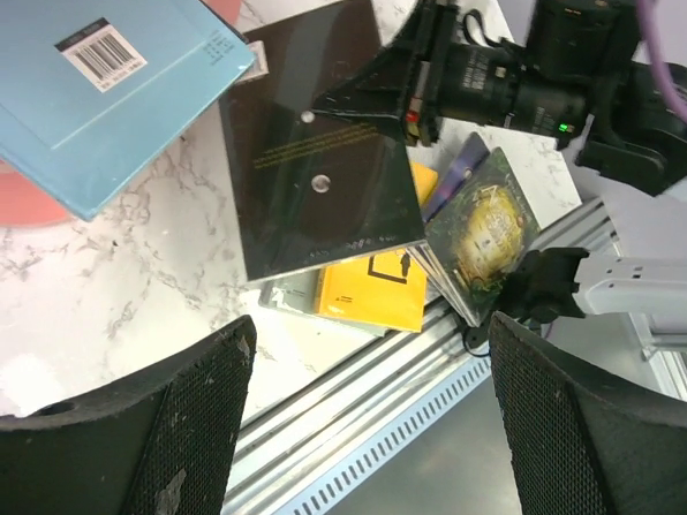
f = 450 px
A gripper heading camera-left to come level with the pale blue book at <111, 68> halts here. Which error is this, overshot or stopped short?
stopped short
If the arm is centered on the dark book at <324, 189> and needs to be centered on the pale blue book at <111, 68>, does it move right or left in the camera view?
left
